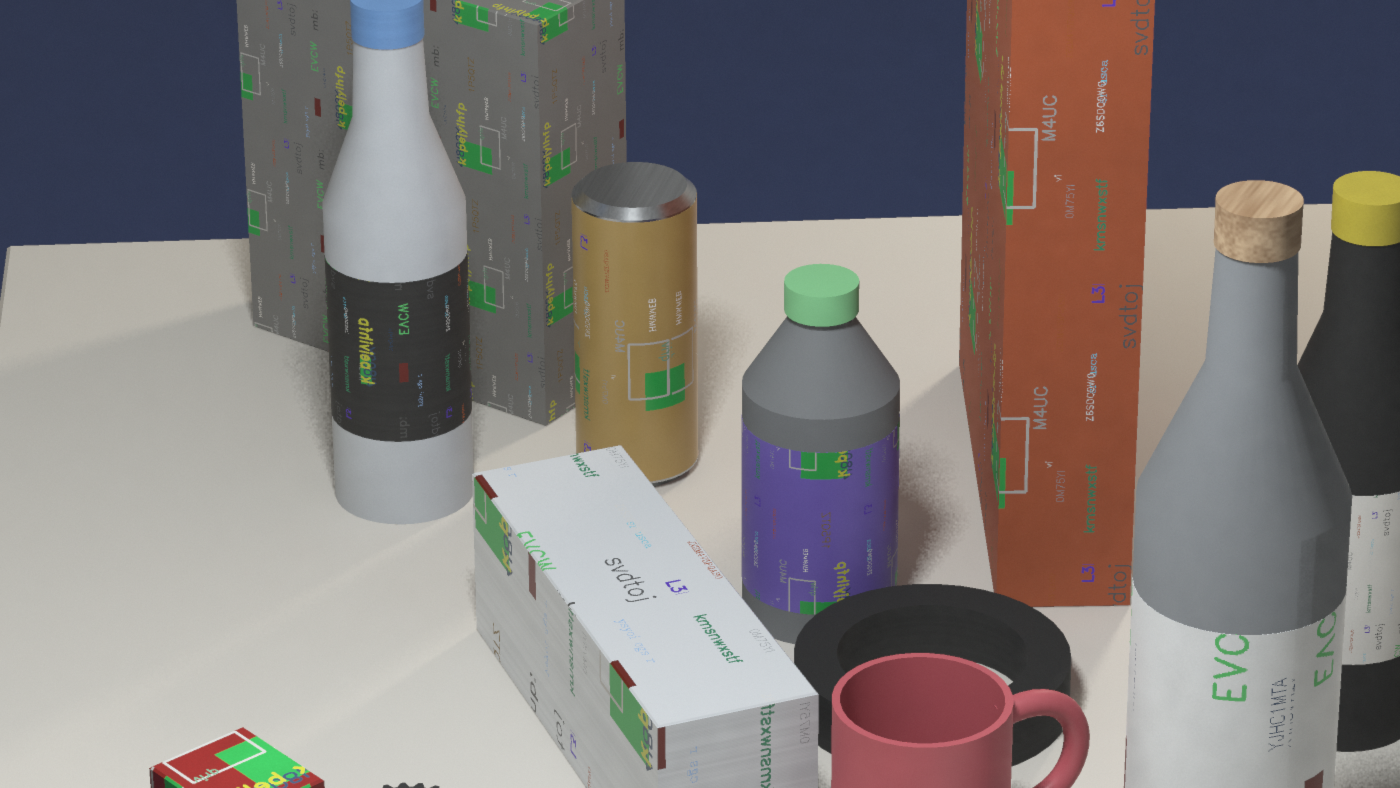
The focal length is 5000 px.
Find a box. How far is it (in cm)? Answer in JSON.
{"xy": [632, 633], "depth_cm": 190.4}
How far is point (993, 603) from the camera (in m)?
2.02
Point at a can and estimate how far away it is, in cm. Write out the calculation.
Location: (636, 316)
Opposite edges: (574, 324), (697, 323)
Size in pixels = sqrt((697 - 574)^2 + (324 - 323)^2) = 123 px
True size ≈ 5.2 cm
Depth = focal length * true size / size in pixels = 5000 * 5.2 / 123 = 211.4 cm
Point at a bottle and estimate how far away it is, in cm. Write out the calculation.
Location: (397, 287)
Opposite edges: (325, 264), (467, 258)
Size in pixels = sqrt((467 - 325)^2 + (264 - 258)^2) = 142 px
True size ≈ 5.9 cm
Depth = focal length * true size / size in pixels = 5000 * 5.9 / 142 = 207.7 cm
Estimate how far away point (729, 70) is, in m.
4.19
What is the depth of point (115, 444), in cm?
219.4
